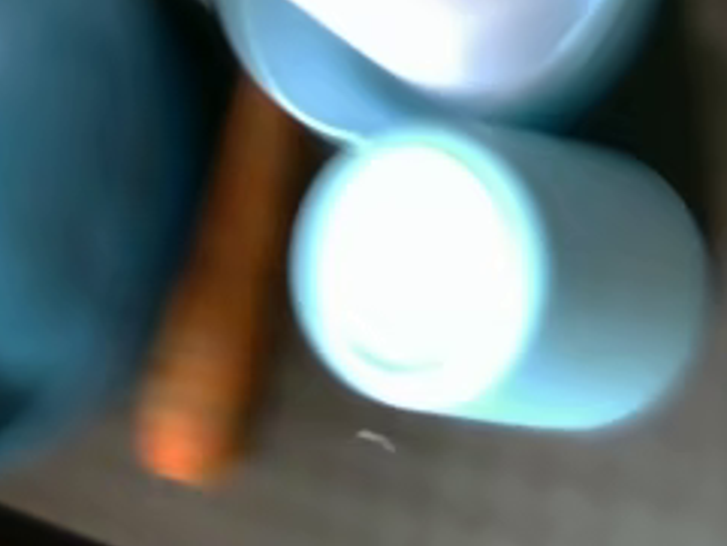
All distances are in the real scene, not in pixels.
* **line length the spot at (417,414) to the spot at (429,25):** 0.113 m.
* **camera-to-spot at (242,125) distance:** 0.305 m.
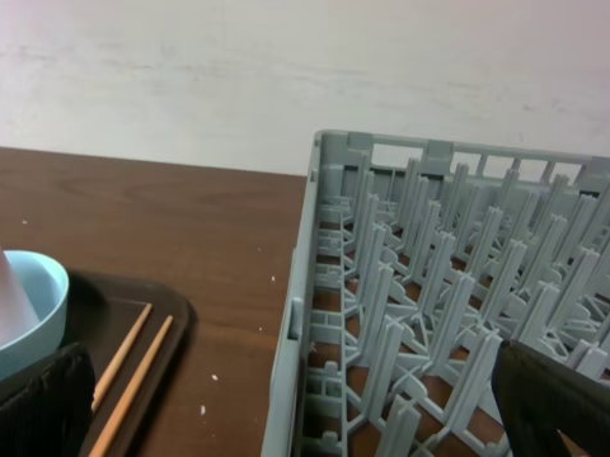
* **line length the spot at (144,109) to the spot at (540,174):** 0.530 m.
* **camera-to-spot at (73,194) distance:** 0.503 m.
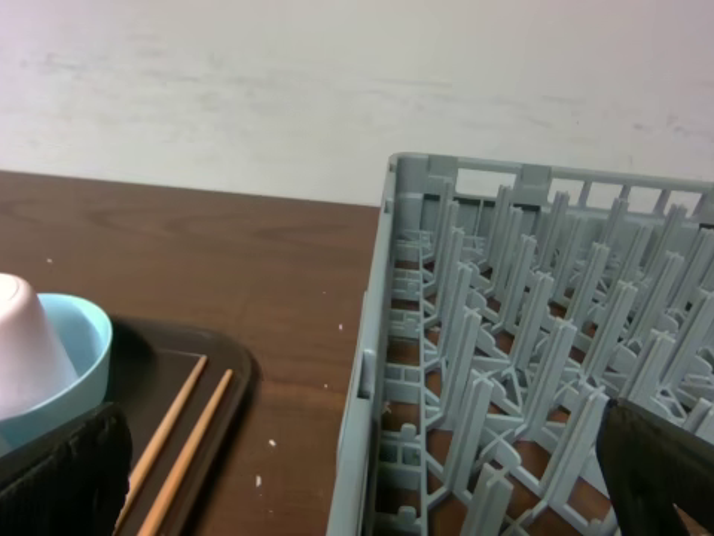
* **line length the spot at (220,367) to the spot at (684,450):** 0.309 m.
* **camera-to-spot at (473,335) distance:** 0.279 m.
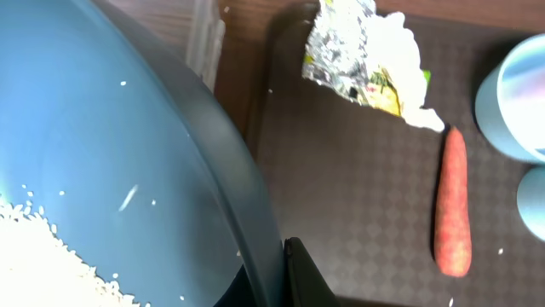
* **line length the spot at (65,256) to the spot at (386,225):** 0.250 m.
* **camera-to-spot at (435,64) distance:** 0.290 m.
